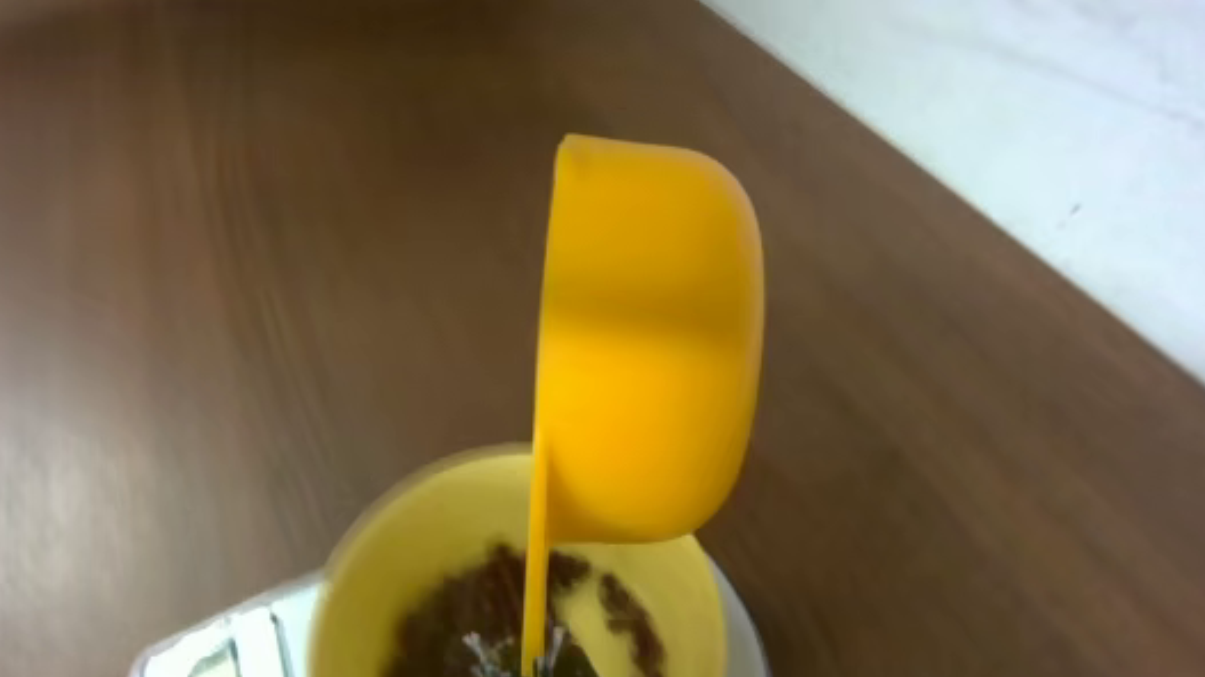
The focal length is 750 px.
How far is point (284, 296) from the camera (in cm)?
43.4
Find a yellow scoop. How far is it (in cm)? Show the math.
Pixel: (652, 264)
Edge pixels: (536, 404), (751, 420)
Apparent size = √((751 - 536)² + (420 - 404)²) = 216 px
Physical size ≈ 2.9 cm
Depth = focal length · physical size / apparent size = 750 · 2.9 / 216 = 10.1 cm
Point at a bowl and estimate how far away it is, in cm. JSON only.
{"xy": [419, 538], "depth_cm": 25.1}
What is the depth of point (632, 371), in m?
0.10
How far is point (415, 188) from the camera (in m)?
0.49
